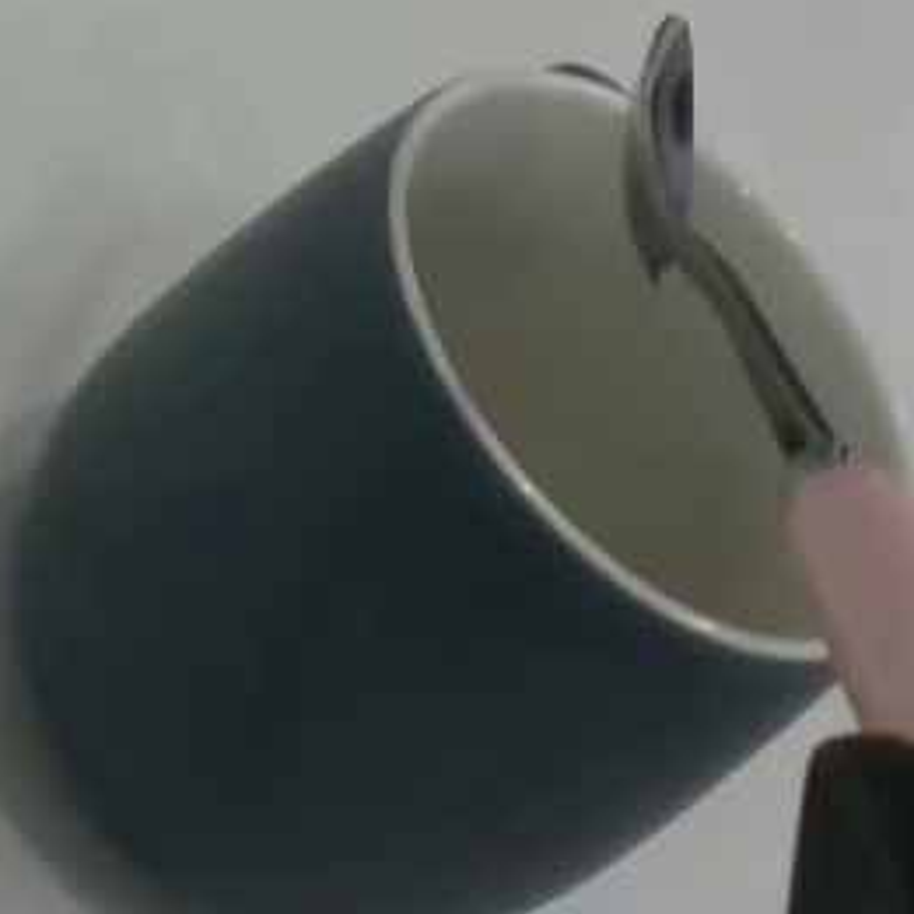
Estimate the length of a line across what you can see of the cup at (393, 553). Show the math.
Physical span ≈ 9.0 cm
Opposite edges: (250, 224), (544, 898)
Span in the image = √((544 − 250)² + (898 − 224)²) = 735 px
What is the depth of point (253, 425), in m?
0.240
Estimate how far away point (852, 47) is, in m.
0.542
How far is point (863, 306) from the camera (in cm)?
47.2
